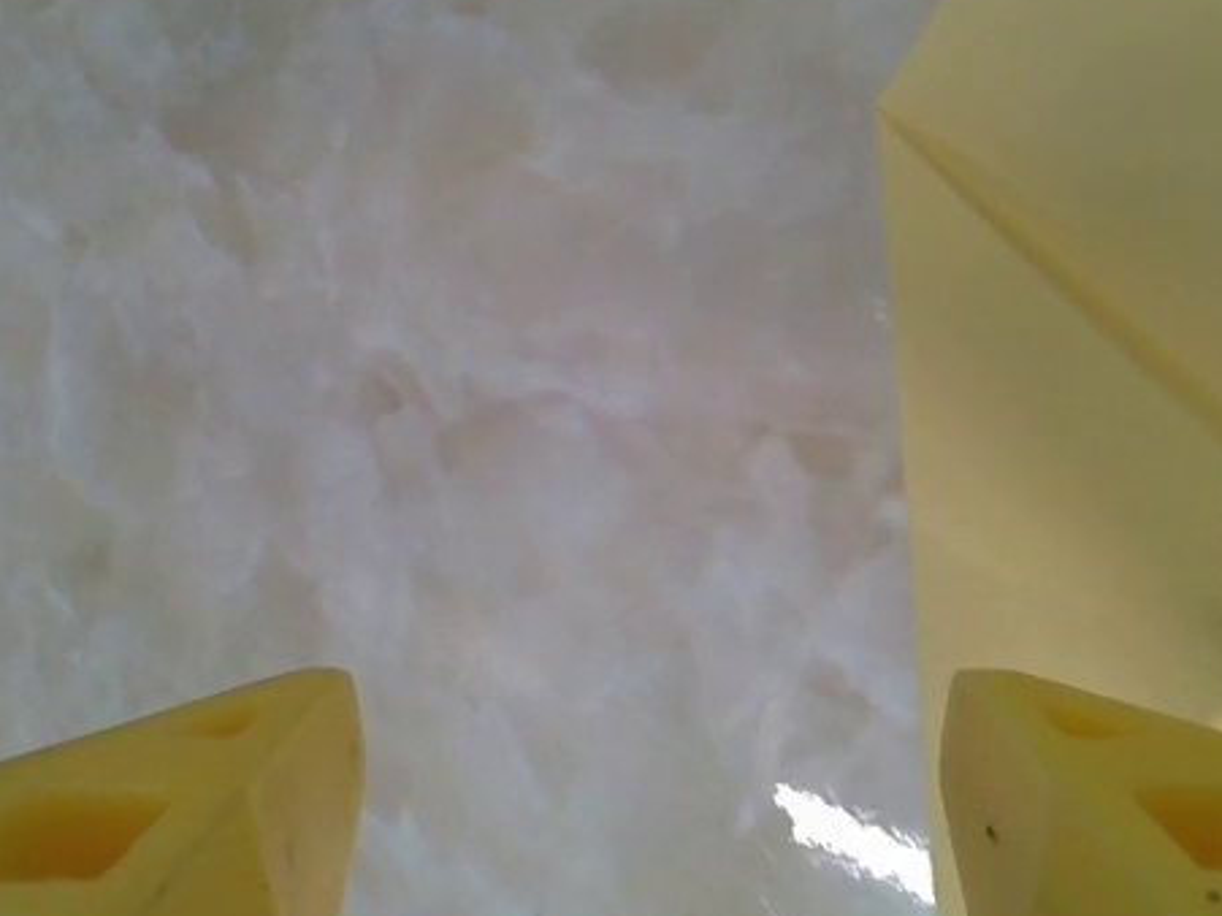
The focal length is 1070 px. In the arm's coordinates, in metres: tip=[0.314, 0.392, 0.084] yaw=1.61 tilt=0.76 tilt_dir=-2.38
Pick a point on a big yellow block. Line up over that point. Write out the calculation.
Big yellow block: pixel (1198, 117)
Spot straight below the gripper: (921, 597)
Offset right in the image ≈ 0.040 m
Offset up in the image ≈ 0.064 m
Image right, in the arm's axes = (cos(yaw), sin(yaw)) = (cos(1.61), sin(1.61)) = (-0.039, 0.999)
Image up, in the arm's axes = (-sin(yaw), cos(yaw)) = (-0.999, -0.039)
Move = offset right * image right + offset up * image up = 0.040 * (-0.039, 0.999) + 0.064 * (-0.999, -0.039) = (-0.065, 0.037) m
Goal = tip + move = (0.314, 0.392) + (-0.065, 0.037) = (0.249, 0.429) m
Distance to move = sqrt((-0.065)^2 + 0.037^2) = 0.075 m
Lined up before moving (within 0.02 m)? 0.075 >= 0.02, so no
